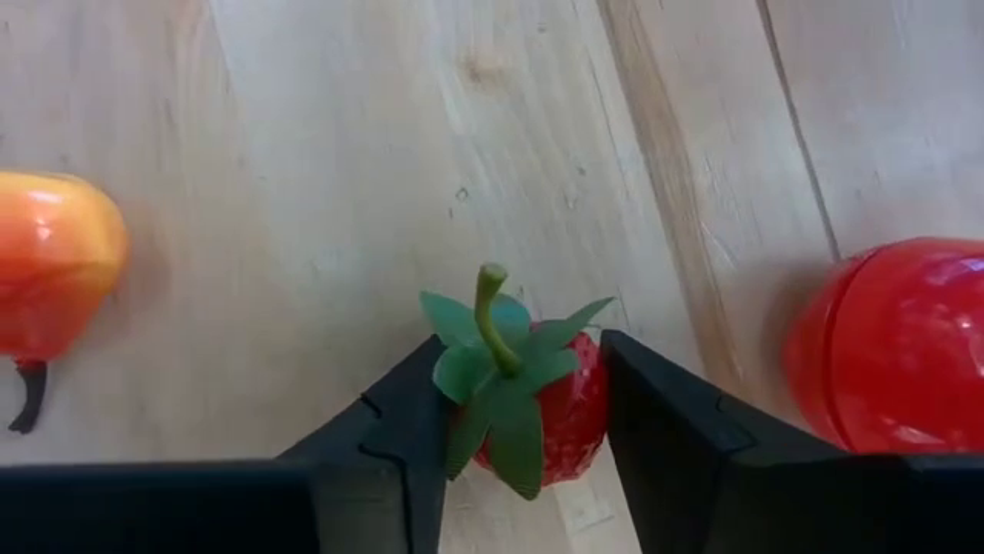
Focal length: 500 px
The left-right offset of the small red strawberry at (520, 371) with respect to the end effector is 0.005m left.
In the plane at right angles to the fingers, the tool must move to align with the small red round fruit at (883, 354) by 0.064m right and 0.009m up.
